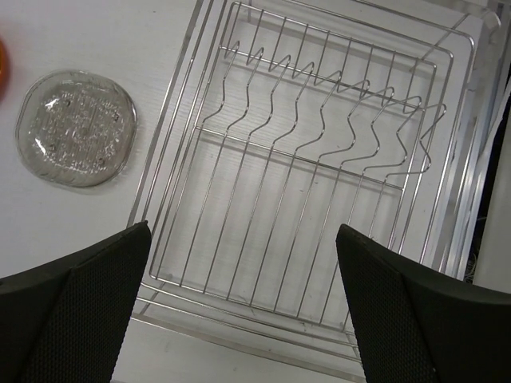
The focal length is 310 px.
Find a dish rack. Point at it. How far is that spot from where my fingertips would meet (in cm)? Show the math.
Where the fingertips would meet: at (242, 230), depth ≈ 14.9 cm
Dish rack: at (316, 116), depth ≈ 41.8 cm
Ahead = object depth − fingertip depth = 41.8 − 14.9 = 26.9 cm
Right of the fingertips ≈ 8.8 cm
Down from the fingertips ≈ -12.4 cm
Distance = √(ahead² + right² + down²) = √(26.9² + 8.8² + (-12.4)²) = 30.9 cm
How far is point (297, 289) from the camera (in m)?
0.41
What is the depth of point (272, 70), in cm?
41.8
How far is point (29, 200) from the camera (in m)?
0.40
